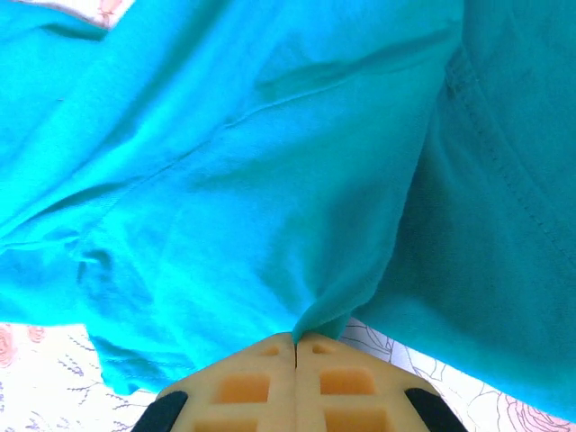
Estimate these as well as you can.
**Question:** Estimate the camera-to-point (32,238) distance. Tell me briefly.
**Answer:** Estimated at 7.2 inches.

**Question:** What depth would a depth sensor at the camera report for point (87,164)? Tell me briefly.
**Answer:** Depth: 6.4 inches.

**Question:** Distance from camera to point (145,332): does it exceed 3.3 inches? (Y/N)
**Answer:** Y

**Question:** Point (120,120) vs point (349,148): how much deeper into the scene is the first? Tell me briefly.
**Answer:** 1.5 inches.

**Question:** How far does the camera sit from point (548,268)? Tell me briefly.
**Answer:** 4.0 inches, roughly.

